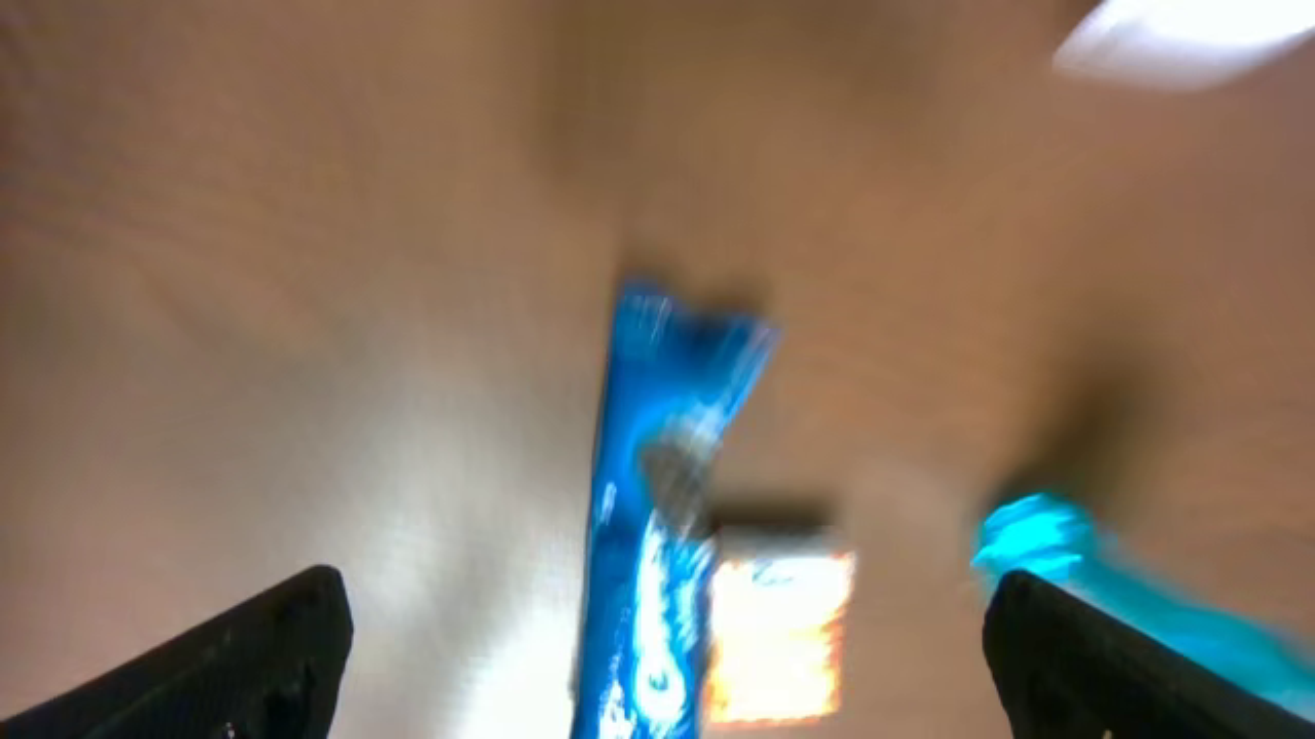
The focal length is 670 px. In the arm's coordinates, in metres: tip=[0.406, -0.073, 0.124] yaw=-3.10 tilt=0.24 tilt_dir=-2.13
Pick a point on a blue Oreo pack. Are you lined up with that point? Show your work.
Blue Oreo pack: at (687, 360)
Going straight down, the gripper lands at: (605, 368)
Error right in the image ≈ 0.027 m
Error up in the image ≈ 0.003 m
Image right, in the arm's axes = (cos(yaw), sin(yaw)) = (cos(-3.10), sin(-3.10)) = (-0.999, -0.042)
Image up, in the arm's axes = (-sin(yaw), cos(yaw)) = (0.042, -0.999)
Move = error right * image right + error up * image up = 0.027 * (-0.999, -0.042) + 0.003 * (0.042, -0.999) = (-0.027, -0.004) m
Target = tip + move = (0.406, -0.073) + (-0.027, -0.004) = (0.379, -0.077) m
Length of the move = sqrt((-0.027)^2 + (-0.004)^2) = 0.027 m
Lined up (within 0.02 m)? 0.027 >= 0.02, so no
